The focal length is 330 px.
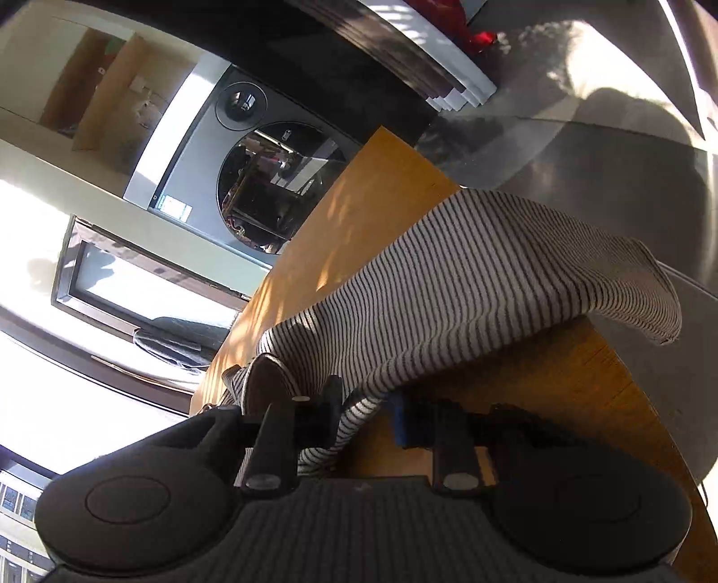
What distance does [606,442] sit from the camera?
0.08 metres

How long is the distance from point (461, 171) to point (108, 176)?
1445 mm

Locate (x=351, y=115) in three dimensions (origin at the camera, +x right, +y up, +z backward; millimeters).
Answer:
(-49, 746, -1167)

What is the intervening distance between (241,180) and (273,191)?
13.2 cm

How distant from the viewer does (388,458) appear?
0.15 meters

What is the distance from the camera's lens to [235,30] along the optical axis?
2.807ft

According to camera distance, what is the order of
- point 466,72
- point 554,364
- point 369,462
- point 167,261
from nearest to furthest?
point 554,364 < point 369,462 < point 466,72 < point 167,261

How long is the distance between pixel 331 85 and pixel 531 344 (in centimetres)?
130.3

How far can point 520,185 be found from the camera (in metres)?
0.80

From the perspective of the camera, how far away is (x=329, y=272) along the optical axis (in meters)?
0.28

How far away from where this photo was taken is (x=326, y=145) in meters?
1.17

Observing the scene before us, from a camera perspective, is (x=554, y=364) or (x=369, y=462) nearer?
(x=554, y=364)

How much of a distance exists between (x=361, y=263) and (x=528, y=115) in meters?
0.98

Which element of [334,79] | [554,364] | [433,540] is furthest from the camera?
[334,79]

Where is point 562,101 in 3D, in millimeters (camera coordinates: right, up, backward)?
(605, 622, -745)

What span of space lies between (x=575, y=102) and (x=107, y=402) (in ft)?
7.39

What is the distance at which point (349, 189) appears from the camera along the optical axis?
0.33 meters

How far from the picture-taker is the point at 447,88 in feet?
3.48

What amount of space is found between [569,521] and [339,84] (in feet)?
4.54

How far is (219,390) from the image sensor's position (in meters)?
0.42

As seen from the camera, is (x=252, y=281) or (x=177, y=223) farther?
(x=252, y=281)

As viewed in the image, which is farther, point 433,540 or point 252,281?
point 252,281

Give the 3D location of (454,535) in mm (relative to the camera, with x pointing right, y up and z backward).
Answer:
(15, -38, -44)
